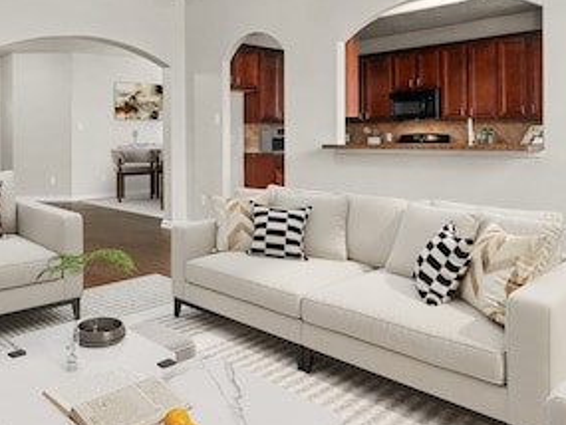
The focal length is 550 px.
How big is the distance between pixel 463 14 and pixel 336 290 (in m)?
5.37

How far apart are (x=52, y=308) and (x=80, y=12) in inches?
135

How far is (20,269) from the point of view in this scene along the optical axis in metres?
3.12

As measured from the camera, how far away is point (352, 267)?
3.12 m

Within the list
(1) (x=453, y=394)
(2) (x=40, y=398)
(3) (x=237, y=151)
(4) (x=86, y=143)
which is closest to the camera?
(2) (x=40, y=398)

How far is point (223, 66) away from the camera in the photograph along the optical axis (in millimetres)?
6238

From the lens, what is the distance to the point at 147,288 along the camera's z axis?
165 inches

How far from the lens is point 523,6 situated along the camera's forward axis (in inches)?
266

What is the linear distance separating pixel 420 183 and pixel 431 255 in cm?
217

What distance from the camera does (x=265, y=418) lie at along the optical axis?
5.70 feet

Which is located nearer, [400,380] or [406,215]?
[400,380]

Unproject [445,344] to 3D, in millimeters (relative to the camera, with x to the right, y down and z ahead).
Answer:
(620, 498, 2241)

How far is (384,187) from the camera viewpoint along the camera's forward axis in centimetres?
487

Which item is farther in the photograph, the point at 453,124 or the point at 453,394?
the point at 453,124

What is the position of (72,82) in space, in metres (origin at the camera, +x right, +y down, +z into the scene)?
(-3.81, -2.36, 9.54)

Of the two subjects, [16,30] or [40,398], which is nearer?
[40,398]

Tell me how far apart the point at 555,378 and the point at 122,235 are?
17.2 ft

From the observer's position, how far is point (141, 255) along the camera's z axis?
5.35m

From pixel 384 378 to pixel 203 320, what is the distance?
1381mm

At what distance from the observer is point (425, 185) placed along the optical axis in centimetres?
462

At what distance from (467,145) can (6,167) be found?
822 cm

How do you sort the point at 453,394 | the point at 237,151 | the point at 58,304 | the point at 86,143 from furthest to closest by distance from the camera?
the point at 86,143 > the point at 237,151 > the point at 58,304 > the point at 453,394

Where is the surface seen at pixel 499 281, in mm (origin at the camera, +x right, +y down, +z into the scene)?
(856, 261, 2304)
